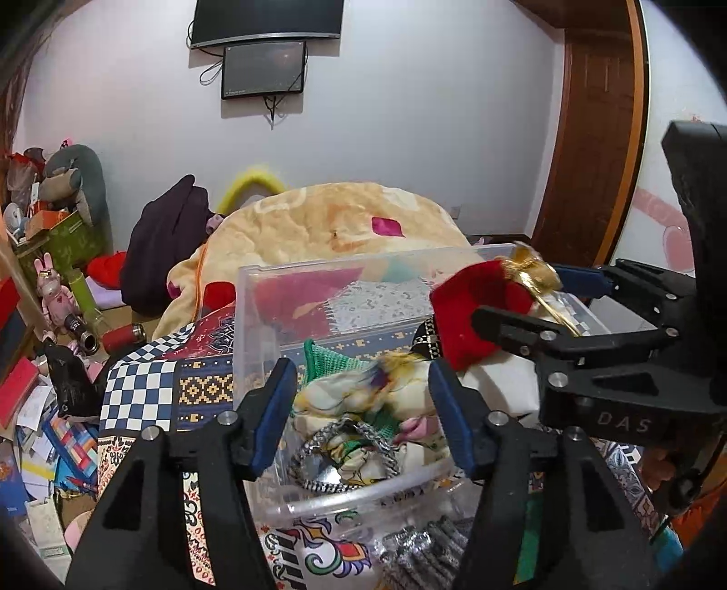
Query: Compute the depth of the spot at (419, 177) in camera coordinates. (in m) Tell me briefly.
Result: The spot at (419, 177) appears at a camera distance of 1.60m.
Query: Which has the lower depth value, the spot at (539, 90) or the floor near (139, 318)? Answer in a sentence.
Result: Of the floor near (139, 318) and the spot at (539, 90), the one nearer the lens is the floor near (139, 318).
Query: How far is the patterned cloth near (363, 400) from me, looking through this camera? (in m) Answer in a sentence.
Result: The estimated depth of the patterned cloth near (363, 400) from the camera is 0.13m.
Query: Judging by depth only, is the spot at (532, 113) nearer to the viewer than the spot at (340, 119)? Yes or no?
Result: No.
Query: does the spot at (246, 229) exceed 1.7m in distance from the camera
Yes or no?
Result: No.
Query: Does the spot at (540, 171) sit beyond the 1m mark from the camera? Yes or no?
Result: Yes.
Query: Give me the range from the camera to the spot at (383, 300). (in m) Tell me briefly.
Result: The spot at (383, 300) sits 0.24m from the camera.
